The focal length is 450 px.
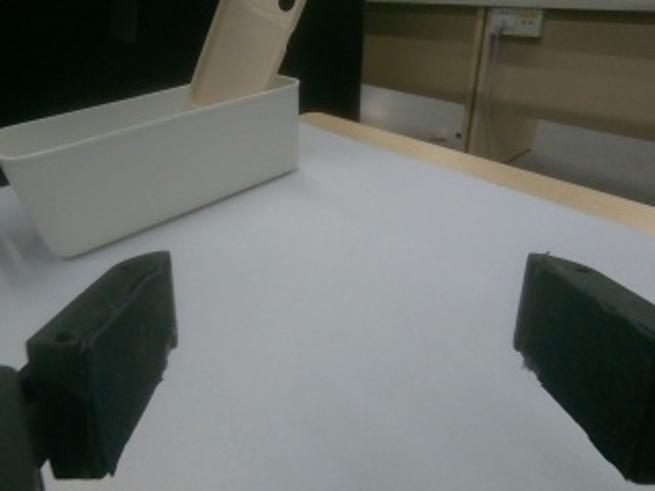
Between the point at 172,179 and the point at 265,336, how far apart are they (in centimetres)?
18.7

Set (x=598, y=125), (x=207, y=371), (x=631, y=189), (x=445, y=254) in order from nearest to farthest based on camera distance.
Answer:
1. (x=207, y=371)
2. (x=445, y=254)
3. (x=598, y=125)
4. (x=631, y=189)

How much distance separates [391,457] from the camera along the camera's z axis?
0.214 metres

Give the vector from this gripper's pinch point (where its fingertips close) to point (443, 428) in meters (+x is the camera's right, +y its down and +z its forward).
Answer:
(0.055, 0.086, 0.113)

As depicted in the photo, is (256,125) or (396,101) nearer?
(256,125)

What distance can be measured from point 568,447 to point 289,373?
5.67 inches

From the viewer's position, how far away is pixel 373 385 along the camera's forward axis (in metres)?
0.249

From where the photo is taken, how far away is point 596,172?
6.328 feet

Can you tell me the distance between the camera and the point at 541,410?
233mm

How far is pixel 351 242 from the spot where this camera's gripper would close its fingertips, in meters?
0.259

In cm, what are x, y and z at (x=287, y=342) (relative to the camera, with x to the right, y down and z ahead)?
(-2.5, 6.1, 27.9)

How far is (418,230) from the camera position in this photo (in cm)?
38.3

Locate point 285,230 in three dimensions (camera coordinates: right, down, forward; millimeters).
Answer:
(-37, -13, 391)

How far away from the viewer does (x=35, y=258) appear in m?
0.366

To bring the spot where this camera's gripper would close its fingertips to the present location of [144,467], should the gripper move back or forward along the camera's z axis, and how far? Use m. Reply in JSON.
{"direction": "forward", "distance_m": 0.099}

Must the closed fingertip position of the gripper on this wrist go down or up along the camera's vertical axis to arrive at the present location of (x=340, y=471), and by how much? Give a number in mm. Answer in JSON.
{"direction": "down", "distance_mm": 100}

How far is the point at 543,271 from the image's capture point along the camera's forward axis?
0.094 metres

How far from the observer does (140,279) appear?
0.081 m

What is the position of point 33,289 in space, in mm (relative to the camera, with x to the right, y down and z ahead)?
(-227, 34, 331)

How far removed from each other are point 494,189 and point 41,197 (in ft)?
1.296

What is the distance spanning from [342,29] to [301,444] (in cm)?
131.9

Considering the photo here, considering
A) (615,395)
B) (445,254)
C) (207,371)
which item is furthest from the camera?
(445,254)

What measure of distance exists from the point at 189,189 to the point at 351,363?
23.5 centimetres

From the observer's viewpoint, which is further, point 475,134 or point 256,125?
point 475,134

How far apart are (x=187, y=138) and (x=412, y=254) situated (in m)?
0.217

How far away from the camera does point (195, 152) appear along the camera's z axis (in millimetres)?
395

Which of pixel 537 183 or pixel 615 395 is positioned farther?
pixel 537 183
